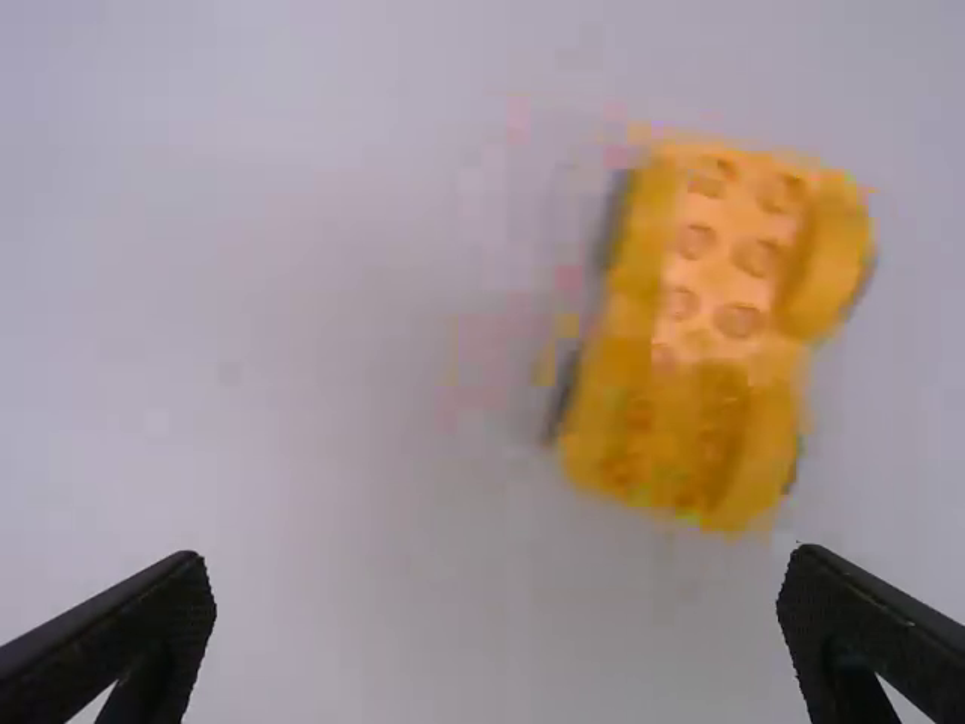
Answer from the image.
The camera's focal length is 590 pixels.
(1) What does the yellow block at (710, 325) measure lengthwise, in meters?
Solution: 0.082
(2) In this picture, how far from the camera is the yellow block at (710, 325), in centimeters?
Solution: 12.7
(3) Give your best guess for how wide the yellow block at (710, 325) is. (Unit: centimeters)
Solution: 4.7
